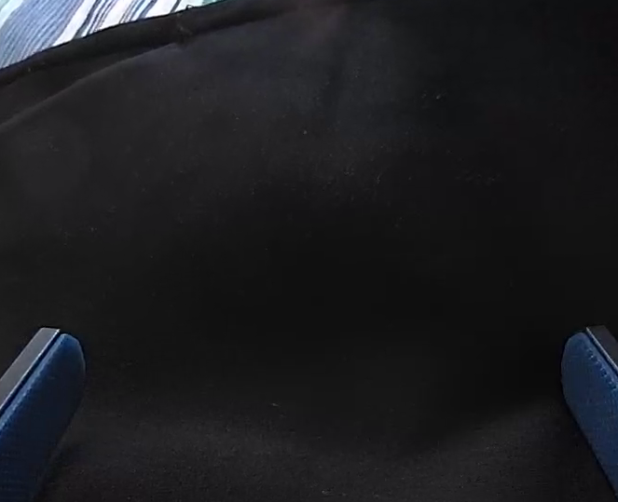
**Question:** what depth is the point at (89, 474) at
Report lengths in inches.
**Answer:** 4.4 inches

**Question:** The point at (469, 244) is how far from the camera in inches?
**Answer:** 4.6 inches

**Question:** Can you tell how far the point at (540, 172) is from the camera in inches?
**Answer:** 4.8 inches

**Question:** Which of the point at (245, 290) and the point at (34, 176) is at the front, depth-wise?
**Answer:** the point at (245, 290)

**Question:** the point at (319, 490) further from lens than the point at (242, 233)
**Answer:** no

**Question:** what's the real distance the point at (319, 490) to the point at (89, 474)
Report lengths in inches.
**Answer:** 1.9 inches

